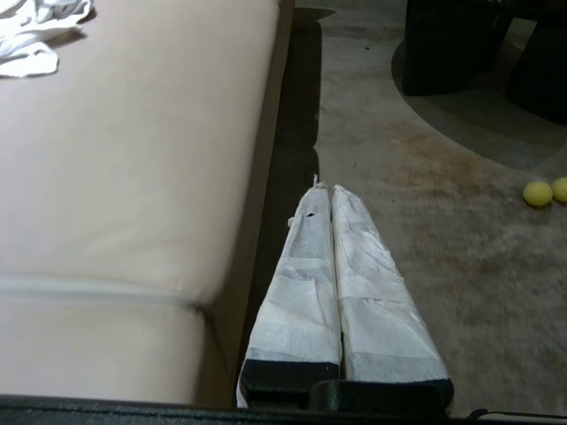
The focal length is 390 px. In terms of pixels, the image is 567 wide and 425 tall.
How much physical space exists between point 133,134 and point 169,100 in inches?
3.36

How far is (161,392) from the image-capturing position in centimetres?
31.2

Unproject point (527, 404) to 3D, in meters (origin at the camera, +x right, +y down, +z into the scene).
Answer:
(0.458, 0.361, 0.697)

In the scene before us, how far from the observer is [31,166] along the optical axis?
1.588ft

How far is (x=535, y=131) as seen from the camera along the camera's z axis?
48.43 inches

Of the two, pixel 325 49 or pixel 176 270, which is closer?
pixel 176 270

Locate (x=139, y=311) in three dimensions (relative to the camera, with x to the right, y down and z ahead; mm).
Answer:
(-135, 93, 358)

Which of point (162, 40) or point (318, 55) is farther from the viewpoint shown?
point (318, 55)

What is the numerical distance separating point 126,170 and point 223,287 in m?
0.200

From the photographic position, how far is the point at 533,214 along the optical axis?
999 mm

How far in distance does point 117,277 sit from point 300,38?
1515mm

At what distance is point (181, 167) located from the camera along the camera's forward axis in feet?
1.585

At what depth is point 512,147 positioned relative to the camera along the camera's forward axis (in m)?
1.175

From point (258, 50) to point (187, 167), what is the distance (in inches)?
12.65

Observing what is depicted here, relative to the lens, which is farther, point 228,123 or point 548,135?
point 548,135

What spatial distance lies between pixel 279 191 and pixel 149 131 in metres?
0.568

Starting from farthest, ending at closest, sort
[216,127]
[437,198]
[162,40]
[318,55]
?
[318,55] > [437,198] > [162,40] > [216,127]

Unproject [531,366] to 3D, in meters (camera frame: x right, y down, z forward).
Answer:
(0.497, 0.308, 0.744)

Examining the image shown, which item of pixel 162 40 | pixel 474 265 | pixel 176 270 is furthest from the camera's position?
pixel 474 265

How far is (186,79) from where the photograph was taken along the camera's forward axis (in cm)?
61.1

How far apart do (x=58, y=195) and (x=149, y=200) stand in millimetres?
107

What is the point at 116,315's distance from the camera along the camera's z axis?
35.5cm

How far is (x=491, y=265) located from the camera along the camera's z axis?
89.8cm
